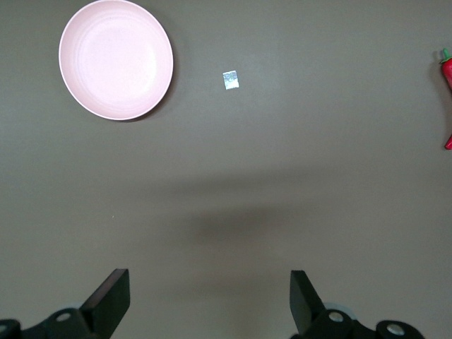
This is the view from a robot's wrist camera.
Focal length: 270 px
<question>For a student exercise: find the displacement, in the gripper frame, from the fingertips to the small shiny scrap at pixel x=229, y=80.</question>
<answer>13 millimeters to the right, 200 millimeters up, 350 millimeters forward</answer>
